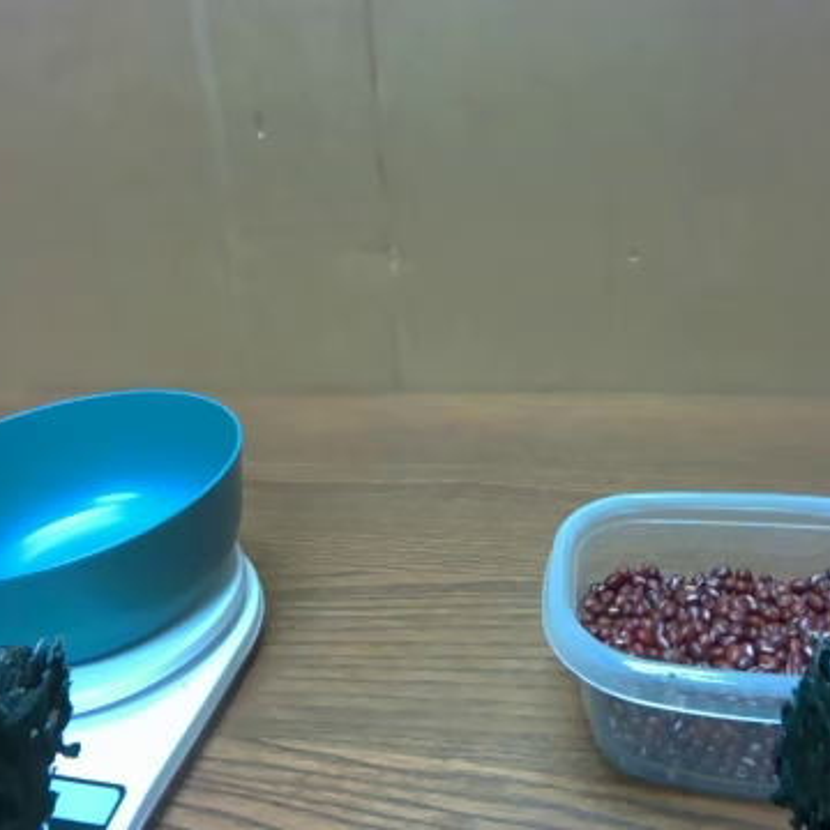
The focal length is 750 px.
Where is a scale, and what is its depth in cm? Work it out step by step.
Location: (153, 688)
Edge pixels: (97, 659), (203, 725)
Apparent size = sqrt((203 - 97)^2 + (725 - 659)^2) = 125 px
True size ≈ 5.2 cm
Distance from the camera = focal length * true size / apparent size = 750 * 5.2 / 125 = 31.2 cm
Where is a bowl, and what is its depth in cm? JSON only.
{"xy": [51, 531], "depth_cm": 40.0}
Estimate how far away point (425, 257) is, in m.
0.608
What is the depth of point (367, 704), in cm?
33.7
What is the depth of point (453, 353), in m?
0.638
